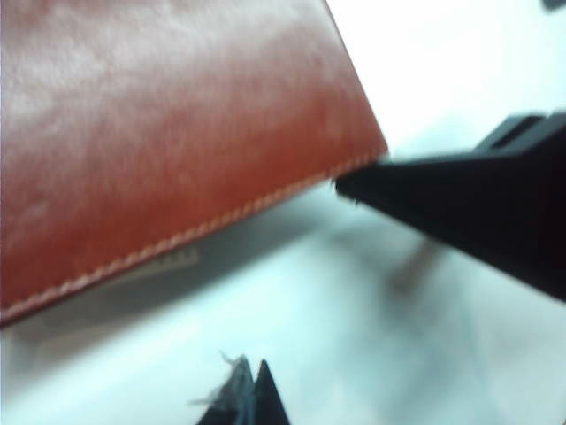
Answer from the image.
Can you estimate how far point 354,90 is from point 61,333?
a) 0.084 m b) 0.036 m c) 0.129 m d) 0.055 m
c
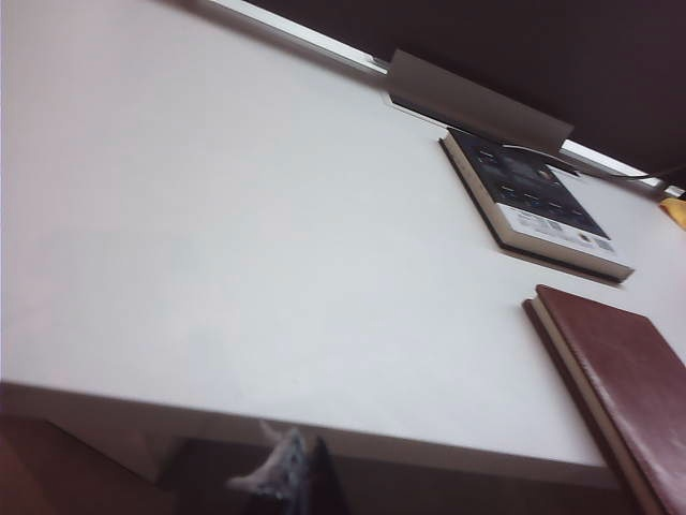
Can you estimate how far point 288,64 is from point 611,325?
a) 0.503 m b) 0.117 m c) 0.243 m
a
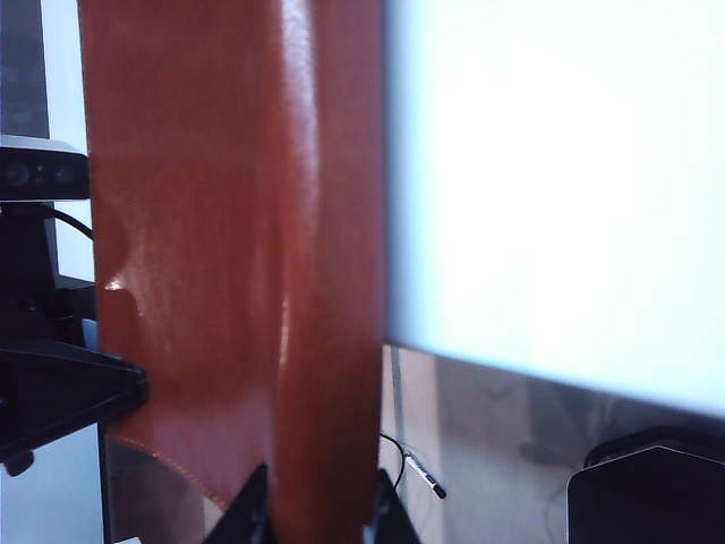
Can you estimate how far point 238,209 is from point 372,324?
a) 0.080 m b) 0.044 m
b
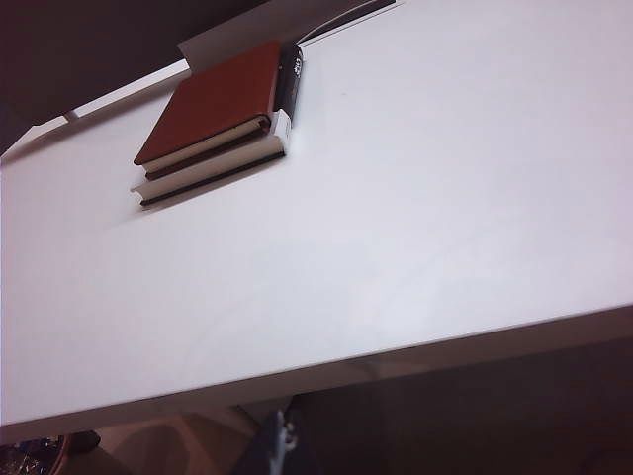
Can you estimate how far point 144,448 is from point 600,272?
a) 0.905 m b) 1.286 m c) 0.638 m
b
